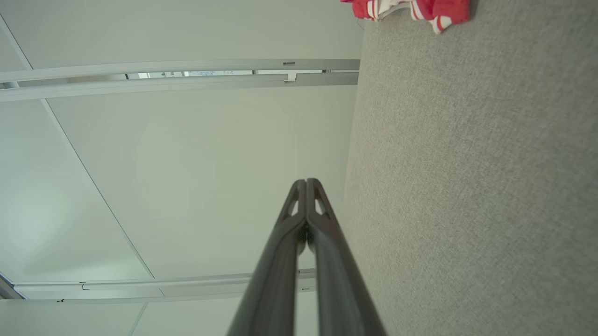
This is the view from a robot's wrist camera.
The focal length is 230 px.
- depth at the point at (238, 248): 1.130 m
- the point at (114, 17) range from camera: 0.596 m
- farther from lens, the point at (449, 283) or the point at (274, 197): the point at (274, 197)
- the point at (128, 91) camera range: 0.694 m
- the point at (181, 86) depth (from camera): 0.690 m
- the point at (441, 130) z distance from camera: 0.188 m
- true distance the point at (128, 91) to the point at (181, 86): 0.170 m
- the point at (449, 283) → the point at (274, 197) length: 0.807 m
